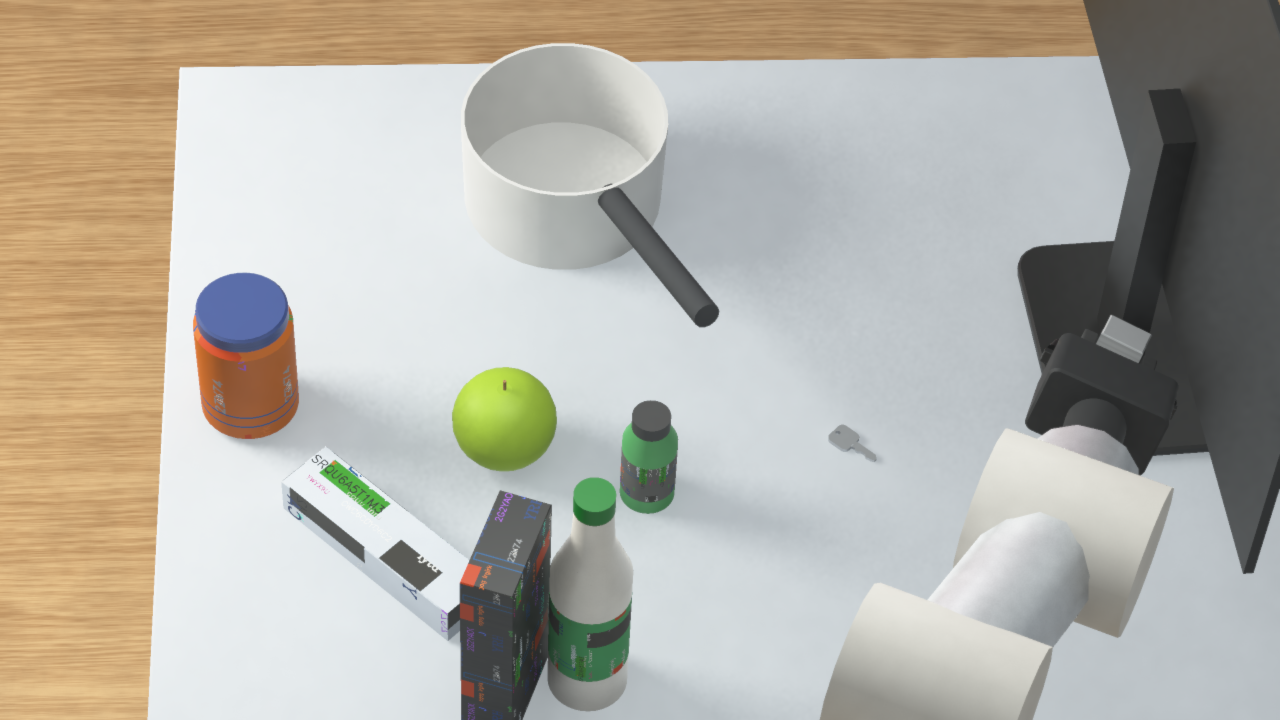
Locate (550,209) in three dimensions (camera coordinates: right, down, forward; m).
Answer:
(-0.072, -0.121, 2.683)

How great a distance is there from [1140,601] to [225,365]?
725 mm

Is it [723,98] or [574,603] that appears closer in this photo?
[574,603]

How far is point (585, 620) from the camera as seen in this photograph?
2382mm

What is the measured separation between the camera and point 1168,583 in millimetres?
2567

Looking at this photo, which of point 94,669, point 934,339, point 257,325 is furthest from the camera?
point 94,669

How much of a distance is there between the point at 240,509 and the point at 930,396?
0.558 metres

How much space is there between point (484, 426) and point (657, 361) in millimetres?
191

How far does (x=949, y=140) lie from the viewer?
2849 mm

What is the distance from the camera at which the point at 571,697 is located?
8.087 ft

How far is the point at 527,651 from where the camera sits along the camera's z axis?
2412mm

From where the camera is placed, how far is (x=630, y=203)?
8.734ft

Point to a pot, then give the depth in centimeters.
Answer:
(571, 164), 281.1 centimeters

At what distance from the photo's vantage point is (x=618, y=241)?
2737 millimetres

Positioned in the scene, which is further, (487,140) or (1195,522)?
(487,140)

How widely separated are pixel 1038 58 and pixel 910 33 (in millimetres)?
1060

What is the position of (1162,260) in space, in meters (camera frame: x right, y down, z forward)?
(0.405, -0.077, 2.581)

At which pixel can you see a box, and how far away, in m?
(378, 538), 2.523 m

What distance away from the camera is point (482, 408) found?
2.561m
